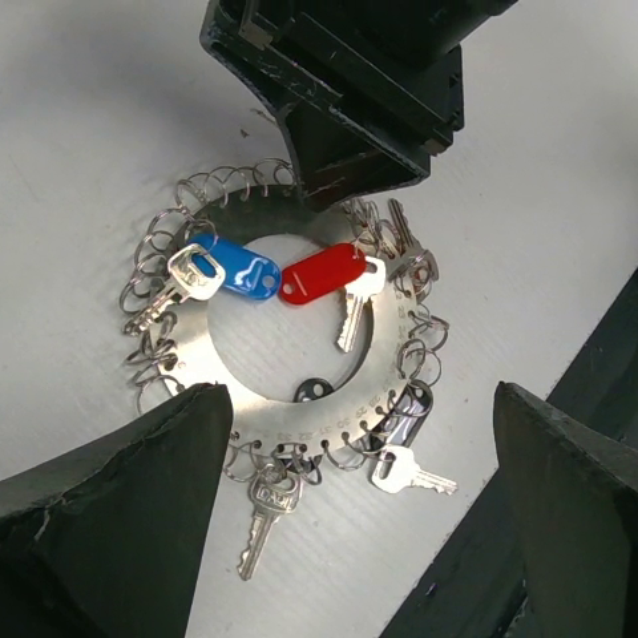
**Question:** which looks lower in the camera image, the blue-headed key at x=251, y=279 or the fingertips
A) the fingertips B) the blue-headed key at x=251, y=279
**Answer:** A) the fingertips

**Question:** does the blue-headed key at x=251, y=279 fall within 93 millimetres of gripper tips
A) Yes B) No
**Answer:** B) No

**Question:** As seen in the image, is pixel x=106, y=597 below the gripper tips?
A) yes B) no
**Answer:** A) yes

